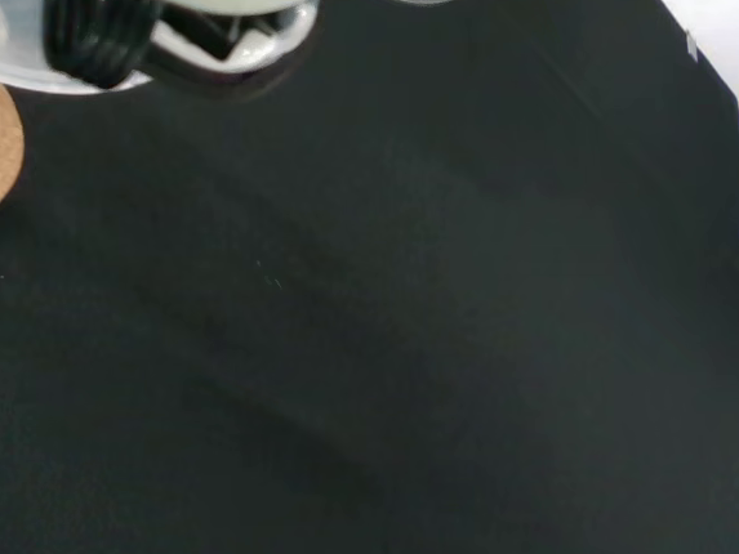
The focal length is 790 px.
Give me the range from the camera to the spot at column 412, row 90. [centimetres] 52.4 cm
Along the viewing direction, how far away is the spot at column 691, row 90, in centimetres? 94.7 cm
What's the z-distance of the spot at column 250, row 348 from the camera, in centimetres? 36.1 cm
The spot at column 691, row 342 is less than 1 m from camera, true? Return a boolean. True
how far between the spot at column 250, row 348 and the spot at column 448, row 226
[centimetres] 18.9 cm
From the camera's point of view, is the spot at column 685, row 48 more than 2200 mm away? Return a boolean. False
